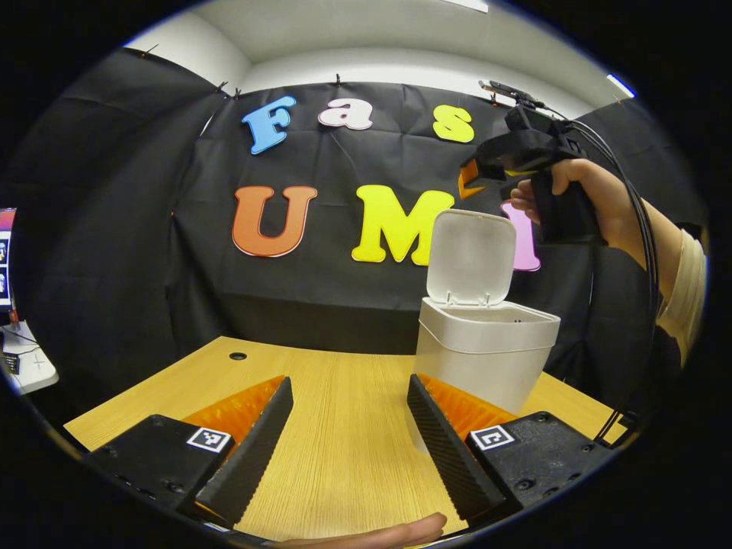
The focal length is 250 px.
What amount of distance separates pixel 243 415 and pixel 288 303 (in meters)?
0.67

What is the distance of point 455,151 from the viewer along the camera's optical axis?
800mm

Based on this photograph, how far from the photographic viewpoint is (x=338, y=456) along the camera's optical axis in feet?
0.89

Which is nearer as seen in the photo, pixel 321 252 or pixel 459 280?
pixel 459 280

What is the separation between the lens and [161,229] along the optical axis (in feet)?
2.00

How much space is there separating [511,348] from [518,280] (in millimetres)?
637

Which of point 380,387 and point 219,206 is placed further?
point 219,206

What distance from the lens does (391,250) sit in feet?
2.53

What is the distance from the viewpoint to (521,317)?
0.35 metres

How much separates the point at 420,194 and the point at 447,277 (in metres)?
0.49

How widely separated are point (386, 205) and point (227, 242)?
545 mm

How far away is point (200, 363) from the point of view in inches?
18.95

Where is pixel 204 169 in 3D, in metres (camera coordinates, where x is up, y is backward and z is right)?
(0.453, -0.685, -0.594)

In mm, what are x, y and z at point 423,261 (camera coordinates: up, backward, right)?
(47, -783, 189)

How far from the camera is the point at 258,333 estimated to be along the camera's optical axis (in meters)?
0.72

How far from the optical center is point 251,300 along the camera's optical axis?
0.71 meters

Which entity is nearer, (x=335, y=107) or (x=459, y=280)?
(x=459, y=280)

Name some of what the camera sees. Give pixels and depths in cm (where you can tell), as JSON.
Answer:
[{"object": "cables", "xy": [646, 229]}, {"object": "tabletop", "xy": [341, 457], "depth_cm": 26.8}]
